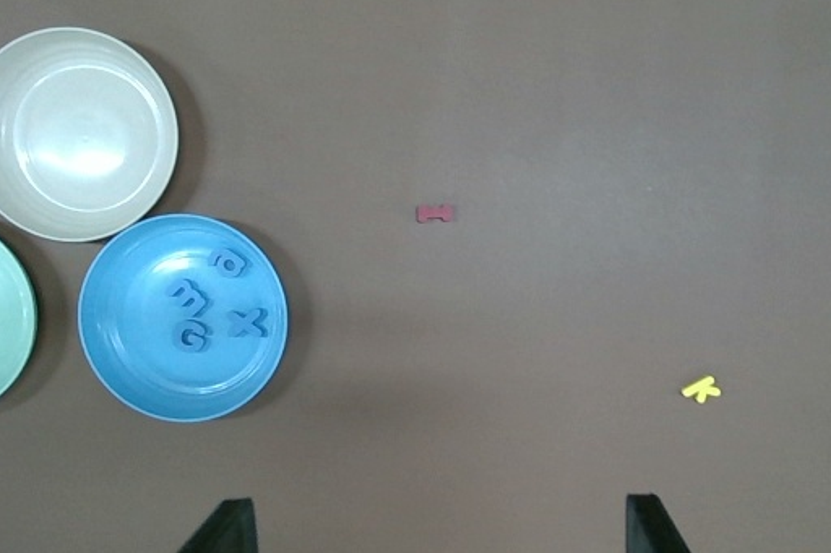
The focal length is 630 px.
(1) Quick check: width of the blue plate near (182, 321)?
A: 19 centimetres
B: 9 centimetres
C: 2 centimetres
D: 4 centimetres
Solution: A
